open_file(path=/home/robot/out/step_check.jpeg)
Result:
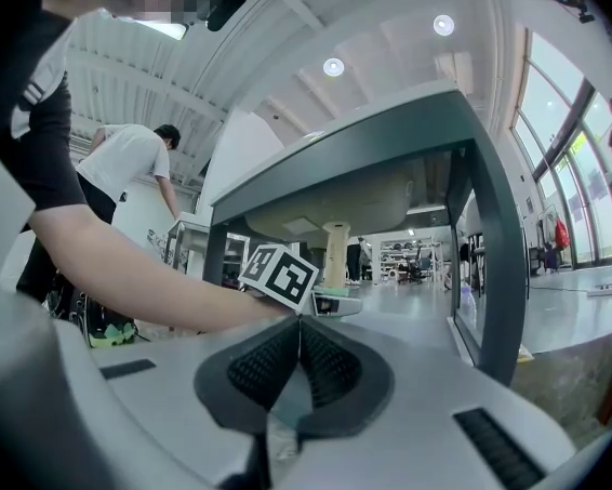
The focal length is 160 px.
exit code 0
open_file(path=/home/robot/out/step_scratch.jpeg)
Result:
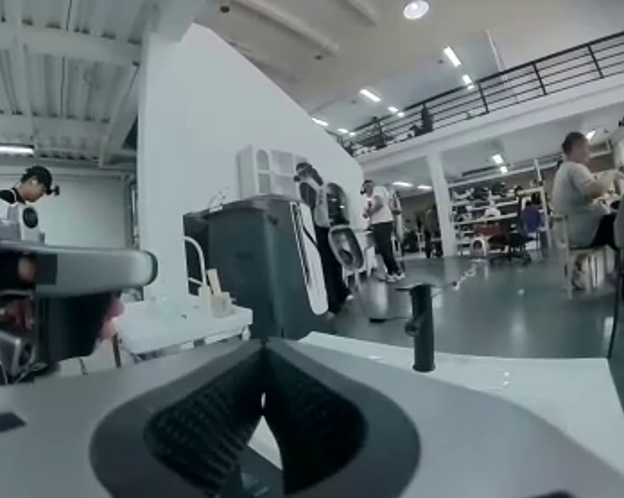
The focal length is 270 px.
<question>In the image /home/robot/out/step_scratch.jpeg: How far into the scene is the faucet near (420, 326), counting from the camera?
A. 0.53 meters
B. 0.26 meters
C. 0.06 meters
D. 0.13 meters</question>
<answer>A</answer>
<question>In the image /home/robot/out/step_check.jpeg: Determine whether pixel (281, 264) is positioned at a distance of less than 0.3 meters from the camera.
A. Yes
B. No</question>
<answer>A</answer>
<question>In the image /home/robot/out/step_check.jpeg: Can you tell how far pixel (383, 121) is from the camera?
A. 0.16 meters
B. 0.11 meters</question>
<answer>A</answer>
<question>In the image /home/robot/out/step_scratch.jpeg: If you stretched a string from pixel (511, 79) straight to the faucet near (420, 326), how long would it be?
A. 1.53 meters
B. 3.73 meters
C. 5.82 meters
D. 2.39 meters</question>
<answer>C</answer>
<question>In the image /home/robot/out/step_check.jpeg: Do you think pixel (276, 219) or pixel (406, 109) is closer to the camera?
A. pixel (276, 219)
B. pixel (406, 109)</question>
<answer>B</answer>
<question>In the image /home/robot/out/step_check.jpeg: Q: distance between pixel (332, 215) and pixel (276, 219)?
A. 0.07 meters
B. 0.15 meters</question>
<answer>B</answer>
